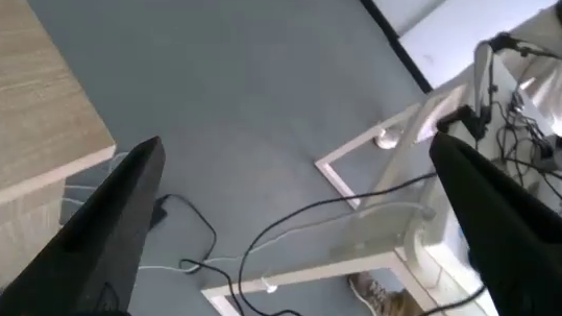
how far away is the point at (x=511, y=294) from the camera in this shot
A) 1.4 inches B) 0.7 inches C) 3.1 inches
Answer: C)
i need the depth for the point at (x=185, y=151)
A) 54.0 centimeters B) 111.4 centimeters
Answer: B)
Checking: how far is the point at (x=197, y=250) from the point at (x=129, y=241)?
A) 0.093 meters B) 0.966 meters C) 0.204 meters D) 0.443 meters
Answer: B)
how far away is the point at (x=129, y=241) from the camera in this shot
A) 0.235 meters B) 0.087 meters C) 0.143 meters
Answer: B)
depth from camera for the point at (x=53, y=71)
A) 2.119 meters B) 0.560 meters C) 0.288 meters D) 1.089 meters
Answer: C)
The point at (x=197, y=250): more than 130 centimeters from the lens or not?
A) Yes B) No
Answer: B)
